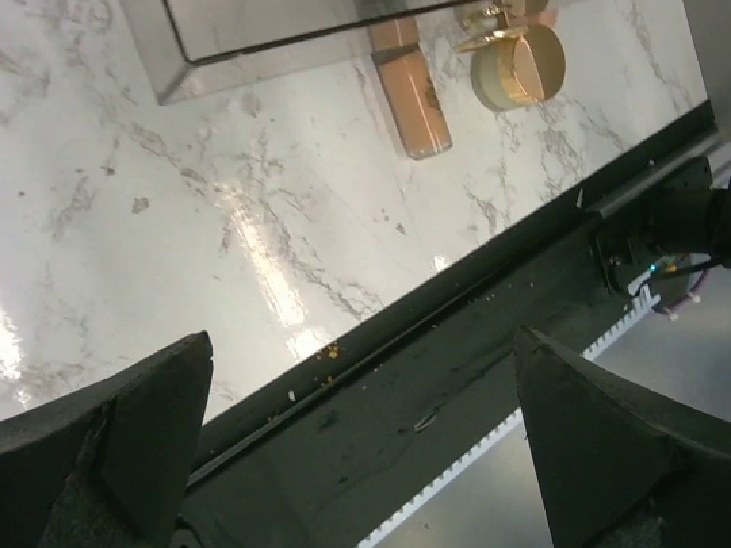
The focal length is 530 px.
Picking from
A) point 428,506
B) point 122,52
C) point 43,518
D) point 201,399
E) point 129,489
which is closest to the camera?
point 43,518

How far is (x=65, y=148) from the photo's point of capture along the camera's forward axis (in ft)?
0.945

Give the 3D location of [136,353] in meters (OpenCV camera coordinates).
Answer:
(-0.137, 0.048, 0.316)

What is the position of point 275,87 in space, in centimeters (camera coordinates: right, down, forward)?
(-5.8, -12.1, 34.2)

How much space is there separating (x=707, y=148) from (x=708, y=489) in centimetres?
64.4

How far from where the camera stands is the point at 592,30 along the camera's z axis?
1.574 ft

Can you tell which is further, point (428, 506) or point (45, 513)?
point (428, 506)

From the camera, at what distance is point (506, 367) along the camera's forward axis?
459 millimetres

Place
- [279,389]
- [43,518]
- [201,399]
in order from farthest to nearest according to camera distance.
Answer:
[279,389], [201,399], [43,518]

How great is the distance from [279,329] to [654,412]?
29.3 cm

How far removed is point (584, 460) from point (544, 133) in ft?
1.350

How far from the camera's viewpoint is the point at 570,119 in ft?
1.562

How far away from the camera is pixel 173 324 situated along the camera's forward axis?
325mm

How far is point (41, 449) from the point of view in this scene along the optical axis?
72mm

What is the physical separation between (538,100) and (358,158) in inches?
5.61

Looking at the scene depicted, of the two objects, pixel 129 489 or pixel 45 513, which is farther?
pixel 129 489

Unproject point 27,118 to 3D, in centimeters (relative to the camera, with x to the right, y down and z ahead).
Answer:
(-17.8, -8.2, 27.8)

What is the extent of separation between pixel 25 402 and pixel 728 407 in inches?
29.03

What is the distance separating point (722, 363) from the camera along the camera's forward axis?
24.95 inches

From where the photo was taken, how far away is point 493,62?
0.394m

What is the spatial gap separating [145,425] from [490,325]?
0.375 meters

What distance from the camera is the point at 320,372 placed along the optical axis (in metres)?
0.385

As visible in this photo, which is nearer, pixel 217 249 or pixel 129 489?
pixel 129 489
